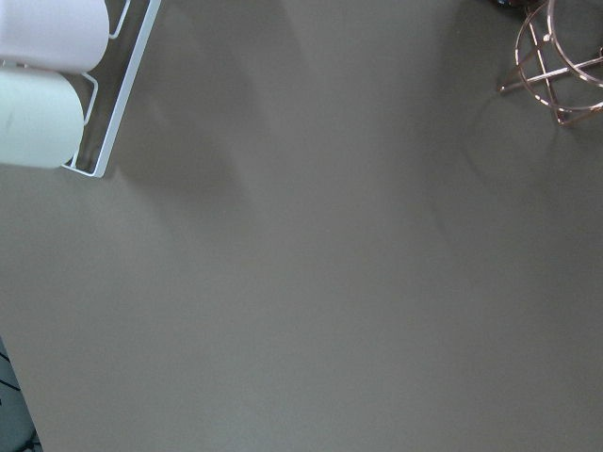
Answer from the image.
> Camera-to-point at (168, 37) range in inches? Just the number.
16.5
> Say the depth of the point at (224, 293). Use inches. Just the number.
16.3
> What's the spatial distance between the point at (232, 417) and the point at (128, 111) in inches? Just the number.
12.2
> Tell me the distance from the viewpoint to the point at (465, 265). Use inches. Just the number.
15.0
> Please tell me the depth of the point at (289, 155) as seen from the camera. Use inches. Just the number.
15.9
> How much distance lies between the point at (233, 17) and the point at (465, 265), point to point in inches? Just the number.
12.2
> Depth to the point at (232, 417), please. Use inches. Just the number.
16.3
